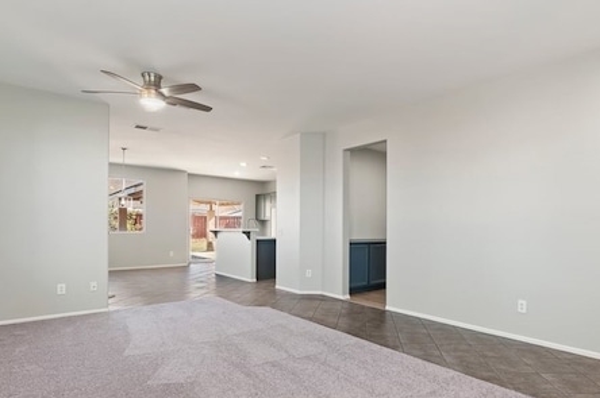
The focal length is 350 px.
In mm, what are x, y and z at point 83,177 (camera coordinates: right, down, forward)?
(-2641, -233, 4839)

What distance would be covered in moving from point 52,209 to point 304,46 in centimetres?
359

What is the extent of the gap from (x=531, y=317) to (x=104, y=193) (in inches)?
206

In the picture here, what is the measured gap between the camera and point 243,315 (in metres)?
4.40

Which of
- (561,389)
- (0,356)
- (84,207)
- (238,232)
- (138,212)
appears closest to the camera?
(561,389)

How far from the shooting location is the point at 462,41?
9.72 ft

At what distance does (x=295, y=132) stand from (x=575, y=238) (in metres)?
4.39

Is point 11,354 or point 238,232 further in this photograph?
point 238,232

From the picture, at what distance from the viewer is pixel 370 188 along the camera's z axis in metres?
6.90

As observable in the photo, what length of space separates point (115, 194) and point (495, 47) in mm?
9522

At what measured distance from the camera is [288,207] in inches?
248

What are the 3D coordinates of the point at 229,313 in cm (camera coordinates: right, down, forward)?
(-87, 147, 449)

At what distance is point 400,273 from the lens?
451cm

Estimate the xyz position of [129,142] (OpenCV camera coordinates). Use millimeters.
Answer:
(-3169, -1027, 7348)

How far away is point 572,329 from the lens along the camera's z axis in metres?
2.82

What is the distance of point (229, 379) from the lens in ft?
8.25

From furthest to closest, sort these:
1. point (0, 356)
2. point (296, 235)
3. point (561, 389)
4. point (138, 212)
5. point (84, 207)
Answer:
point (138, 212) > point (296, 235) > point (84, 207) > point (0, 356) > point (561, 389)

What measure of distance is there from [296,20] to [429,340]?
308cm

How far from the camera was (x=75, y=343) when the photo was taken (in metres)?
3.52

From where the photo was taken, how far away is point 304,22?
287cm

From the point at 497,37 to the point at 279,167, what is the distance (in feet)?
14.4

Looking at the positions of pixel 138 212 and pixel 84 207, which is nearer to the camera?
pixel 84 207

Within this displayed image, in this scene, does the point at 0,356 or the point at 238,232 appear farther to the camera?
the point at 238,232
